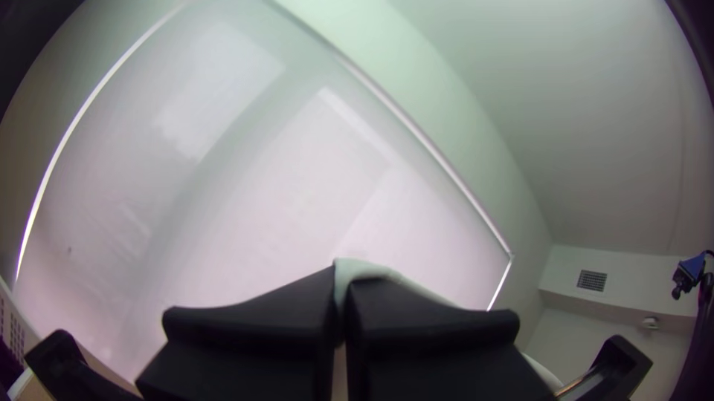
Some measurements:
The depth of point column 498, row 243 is 38.4 inches.
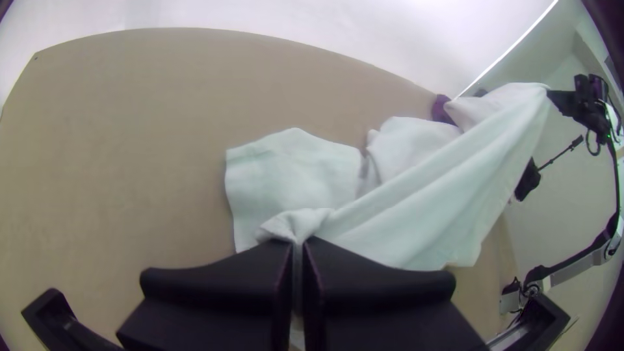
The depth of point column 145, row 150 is 6.7 inches.
